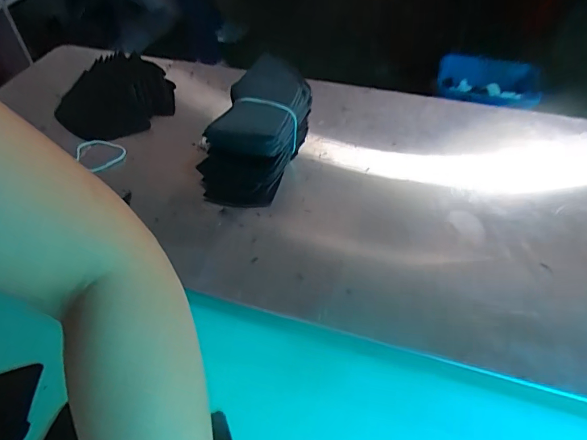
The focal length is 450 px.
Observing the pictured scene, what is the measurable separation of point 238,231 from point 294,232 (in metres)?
0.054

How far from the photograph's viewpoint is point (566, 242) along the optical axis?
405 millimetres

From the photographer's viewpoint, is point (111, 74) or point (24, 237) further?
point (111, 74)

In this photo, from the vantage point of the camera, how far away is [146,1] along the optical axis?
7.707 feet

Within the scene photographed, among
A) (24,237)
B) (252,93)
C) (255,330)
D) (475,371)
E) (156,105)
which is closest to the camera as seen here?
(24,237)

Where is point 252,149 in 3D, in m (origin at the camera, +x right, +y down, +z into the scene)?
(-0.039, -0.067, 0.427)

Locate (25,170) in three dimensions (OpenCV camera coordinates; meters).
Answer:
(-0.149, -0.028, 0.249)

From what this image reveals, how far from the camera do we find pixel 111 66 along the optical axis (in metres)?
0.568

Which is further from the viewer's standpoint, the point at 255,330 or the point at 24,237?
the point at 255,330

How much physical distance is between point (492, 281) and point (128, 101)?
0.460 m

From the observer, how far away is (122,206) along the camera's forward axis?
27.7 centimetres

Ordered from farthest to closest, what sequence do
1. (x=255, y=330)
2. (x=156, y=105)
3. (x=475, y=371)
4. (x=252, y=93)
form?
(x=156, y=105), (x=252, y=93), (x=255, y=330), (x=475, y=371)

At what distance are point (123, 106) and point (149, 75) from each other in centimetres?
5.3

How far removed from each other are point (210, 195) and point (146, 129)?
148 mm

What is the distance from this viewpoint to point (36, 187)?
250 millimetres

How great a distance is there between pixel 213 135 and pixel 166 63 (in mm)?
273

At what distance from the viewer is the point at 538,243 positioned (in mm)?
400

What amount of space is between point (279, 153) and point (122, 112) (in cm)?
23.4

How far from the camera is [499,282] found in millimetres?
386

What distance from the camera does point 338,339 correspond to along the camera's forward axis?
366mm

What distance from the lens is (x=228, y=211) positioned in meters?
0.451

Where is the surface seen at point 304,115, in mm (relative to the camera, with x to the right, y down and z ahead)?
(12, -112, 481)

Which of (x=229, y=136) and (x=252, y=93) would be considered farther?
(x=252, y=93)
